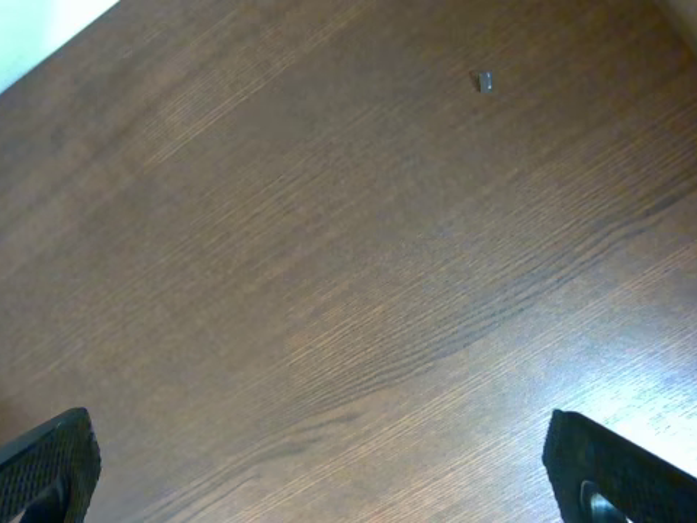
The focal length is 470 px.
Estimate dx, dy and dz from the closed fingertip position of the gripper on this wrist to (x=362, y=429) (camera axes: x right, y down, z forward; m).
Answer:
(0.016, 0.102, 0.290)

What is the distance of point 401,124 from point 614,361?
0.815ft

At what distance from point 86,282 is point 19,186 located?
4.39 inches

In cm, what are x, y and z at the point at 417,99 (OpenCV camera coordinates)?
(5.6, -13.2, 38.7)

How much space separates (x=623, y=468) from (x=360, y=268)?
1.038 feet

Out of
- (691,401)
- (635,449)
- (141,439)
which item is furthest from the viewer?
(141,439)

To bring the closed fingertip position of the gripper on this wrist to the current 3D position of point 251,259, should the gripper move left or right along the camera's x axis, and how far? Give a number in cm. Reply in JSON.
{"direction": "left", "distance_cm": 7.7}

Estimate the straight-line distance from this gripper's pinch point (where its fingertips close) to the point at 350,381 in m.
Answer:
0.30

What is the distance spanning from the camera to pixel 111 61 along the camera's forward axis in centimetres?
41.1

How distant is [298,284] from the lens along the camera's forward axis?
0.39 m

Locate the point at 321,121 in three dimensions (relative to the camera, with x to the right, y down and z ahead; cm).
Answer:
(-2.3, -11.7, 39.3)

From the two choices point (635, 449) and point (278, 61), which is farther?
point (278, 61)

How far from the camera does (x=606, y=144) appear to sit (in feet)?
1.23

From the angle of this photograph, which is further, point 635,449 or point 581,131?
point 581,131

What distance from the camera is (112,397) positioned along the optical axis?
403mm

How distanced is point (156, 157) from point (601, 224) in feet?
1.22

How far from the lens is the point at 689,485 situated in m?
0.07

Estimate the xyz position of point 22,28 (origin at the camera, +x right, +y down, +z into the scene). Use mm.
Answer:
(-276, -198, 381)

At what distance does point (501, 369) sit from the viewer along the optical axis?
1.235 ft

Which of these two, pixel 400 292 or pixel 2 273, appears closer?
pixel 400 292

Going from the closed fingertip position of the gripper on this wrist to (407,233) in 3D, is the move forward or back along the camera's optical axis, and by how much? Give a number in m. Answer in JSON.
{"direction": "forward", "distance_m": 0.290}

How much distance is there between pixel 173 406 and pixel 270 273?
0.468 ft

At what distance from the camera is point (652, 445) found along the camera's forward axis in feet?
1.20

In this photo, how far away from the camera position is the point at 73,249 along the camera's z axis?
410 mm

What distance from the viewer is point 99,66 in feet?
1.35

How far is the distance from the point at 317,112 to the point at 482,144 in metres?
0.14

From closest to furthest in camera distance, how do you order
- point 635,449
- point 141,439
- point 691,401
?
point 635,449 → point 691,401 → point 141,439
